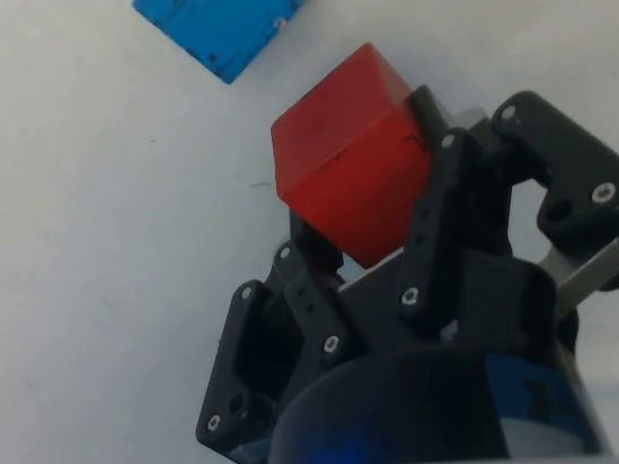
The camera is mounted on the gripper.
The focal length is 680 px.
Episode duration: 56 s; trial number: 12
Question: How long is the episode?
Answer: The episode is 56 s long.

Question: Looking at this photo, what's the depth of the point at [71, 76] (cm)? Roughly is fine.
Answer: 33 centimeters

Question: What's the z-distance of the point at [584, 61] from the camera (cm)? Roughly is fine.
Answer: 34 centimeters

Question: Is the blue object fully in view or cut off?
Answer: Cut off by the top edge

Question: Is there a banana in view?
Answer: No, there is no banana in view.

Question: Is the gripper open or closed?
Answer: Closed around a block

Question: Depth of the blue cube at pixel [221, 14] from the viewer (cm)? Roughly is fine.
Answer: 27 centimeters

